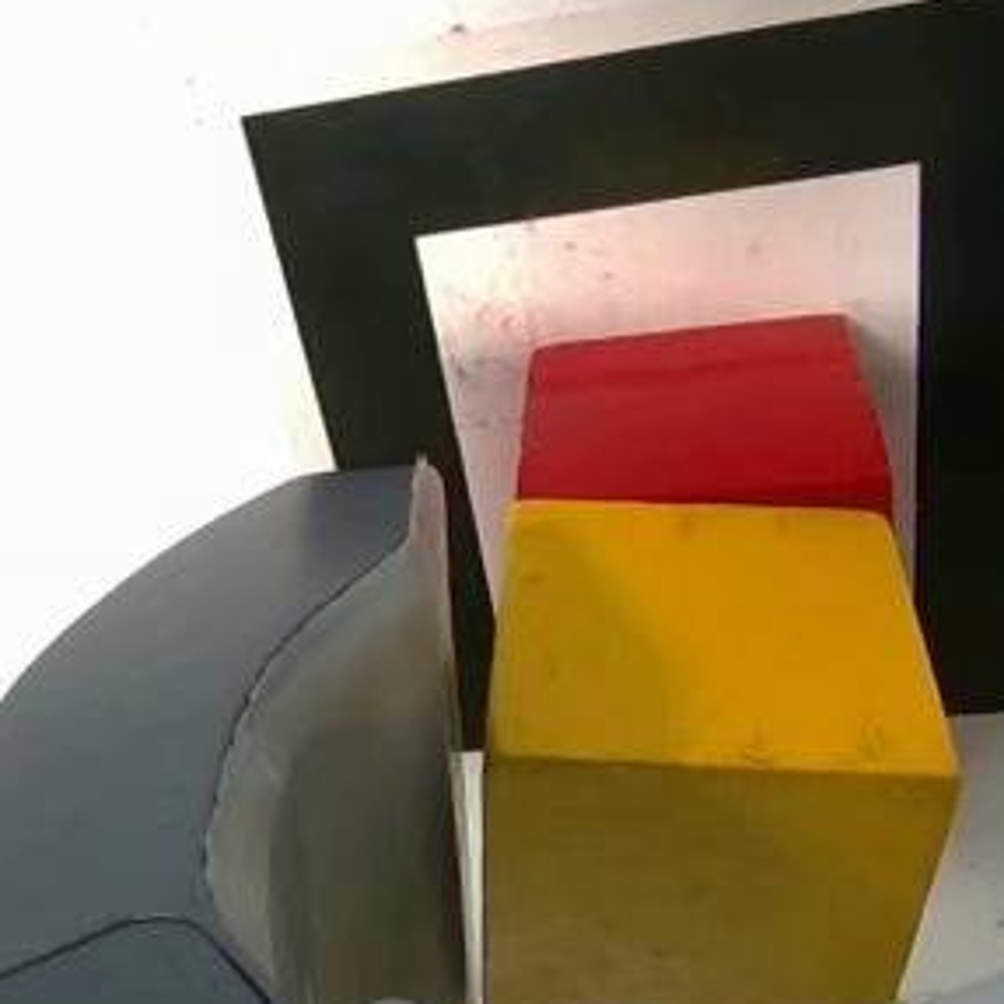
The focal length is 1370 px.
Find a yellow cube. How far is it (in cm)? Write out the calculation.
Pixel: (722, 764)
Edge pixels: (487, 758), (956, 770)
Size in pixels = sqrt((956 - 487)**2 + (770 - 758)**2) = 469 px
Actual size ~ 3.9 cm
Depth = focal length * actual size / size in pixels = 1370 * 3.9 / 469 = 11.4 cm
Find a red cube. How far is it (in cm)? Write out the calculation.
Pixel: (722, 414)
Edge pixels: (529, 400), (875, 417)
Size in pixels = sqrt((875 - 529)**2 + (417 - 400)**2) = 346 px
Actual size ~ 4.1 cm
Depth = focal length * actual size / size in pixels = 1370 * 4.1 / 346 = 16.2 cm
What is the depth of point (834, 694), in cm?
12.1
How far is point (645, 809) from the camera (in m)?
0.12
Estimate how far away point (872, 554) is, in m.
0.14
